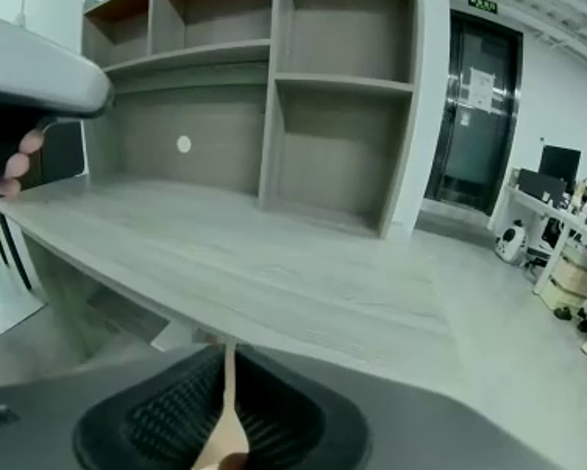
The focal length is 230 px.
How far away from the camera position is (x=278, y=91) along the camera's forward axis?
427 millimetres

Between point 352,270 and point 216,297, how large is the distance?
19.5 centimetres

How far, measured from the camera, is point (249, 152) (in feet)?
1.913

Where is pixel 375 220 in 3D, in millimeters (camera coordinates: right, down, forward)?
(188, -32, 544)

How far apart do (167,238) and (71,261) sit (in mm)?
155

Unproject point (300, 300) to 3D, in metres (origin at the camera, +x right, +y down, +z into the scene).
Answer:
(0.009, 0.073, 0.263)

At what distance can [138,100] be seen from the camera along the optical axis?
573mm

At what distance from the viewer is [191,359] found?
8.2 centimetres

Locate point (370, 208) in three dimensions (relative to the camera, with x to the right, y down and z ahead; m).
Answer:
(0.185, -0.062, 0.566)

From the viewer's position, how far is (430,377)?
192mm

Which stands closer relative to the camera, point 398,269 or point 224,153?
point 398,269

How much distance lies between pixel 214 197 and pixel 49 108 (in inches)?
19.22

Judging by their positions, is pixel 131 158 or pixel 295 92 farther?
pixel 131 158

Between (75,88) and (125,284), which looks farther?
(125,284)

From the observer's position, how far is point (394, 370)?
0.195 metres

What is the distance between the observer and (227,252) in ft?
1.074

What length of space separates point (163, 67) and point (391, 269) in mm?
697

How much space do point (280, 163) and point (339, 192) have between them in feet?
0.519

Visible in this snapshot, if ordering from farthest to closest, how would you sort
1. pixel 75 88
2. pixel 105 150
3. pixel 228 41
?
pixel 105 150, pixel 228 41, pixel 75 88

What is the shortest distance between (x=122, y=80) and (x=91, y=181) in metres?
0.356

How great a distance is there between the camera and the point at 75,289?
57.6 cm

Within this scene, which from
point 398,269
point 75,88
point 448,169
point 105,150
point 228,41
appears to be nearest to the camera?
point 75,88

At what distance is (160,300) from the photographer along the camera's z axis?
0.214m
